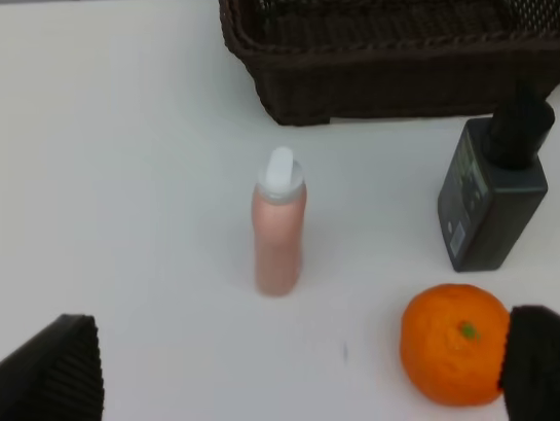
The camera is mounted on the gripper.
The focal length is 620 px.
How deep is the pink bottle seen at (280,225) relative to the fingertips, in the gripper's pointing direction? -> 21.5 cm more.
